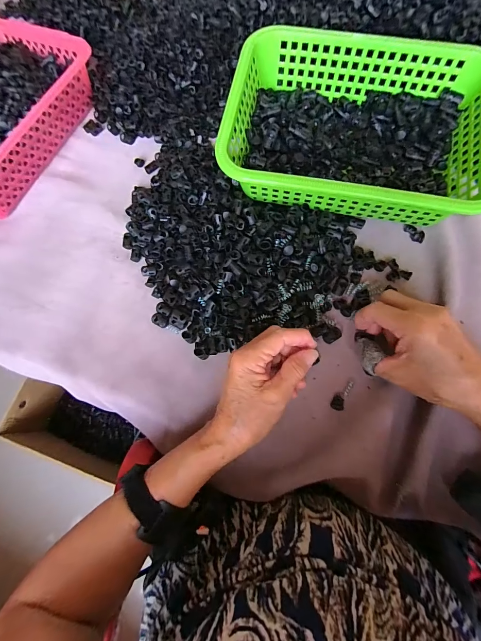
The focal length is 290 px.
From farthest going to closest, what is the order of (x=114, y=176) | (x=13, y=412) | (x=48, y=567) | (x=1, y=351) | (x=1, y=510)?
(x=1, y=510), (x=13, y=412), (x=114, y=176), (x=1, y=351), (x=48, y=567)

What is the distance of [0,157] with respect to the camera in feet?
1.234

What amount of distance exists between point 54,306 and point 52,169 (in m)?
0.230

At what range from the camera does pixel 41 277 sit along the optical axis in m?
0.377

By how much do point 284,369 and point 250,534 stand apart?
17.3 centimetres

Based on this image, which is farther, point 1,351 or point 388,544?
point 1,351

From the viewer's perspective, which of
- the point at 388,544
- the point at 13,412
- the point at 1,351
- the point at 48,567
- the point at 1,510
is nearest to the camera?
the point at 48,567

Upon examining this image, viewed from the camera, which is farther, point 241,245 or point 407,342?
point 241,245

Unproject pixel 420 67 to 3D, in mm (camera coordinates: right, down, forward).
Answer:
(219, -308, 358)

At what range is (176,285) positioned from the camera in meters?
0.356

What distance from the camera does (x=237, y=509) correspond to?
1.057 ft

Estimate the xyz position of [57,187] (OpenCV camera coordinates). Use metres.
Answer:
(-0.263, -0.192, 0.423)

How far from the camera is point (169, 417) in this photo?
32.8 centimetres

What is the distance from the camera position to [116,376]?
13.16 inches

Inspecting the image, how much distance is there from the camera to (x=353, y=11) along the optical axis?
15.71 inches

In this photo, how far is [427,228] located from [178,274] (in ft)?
1.032

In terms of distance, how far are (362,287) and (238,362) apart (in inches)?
7.60

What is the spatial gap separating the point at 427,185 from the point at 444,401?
259 millimetres

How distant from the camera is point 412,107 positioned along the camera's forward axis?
0.376m

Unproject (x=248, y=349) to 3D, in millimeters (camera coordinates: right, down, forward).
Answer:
(8, 26, 262)

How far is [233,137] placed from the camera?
339 mm

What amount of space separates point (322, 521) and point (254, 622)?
0.344 feet

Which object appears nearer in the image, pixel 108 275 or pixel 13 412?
pixel 108 275
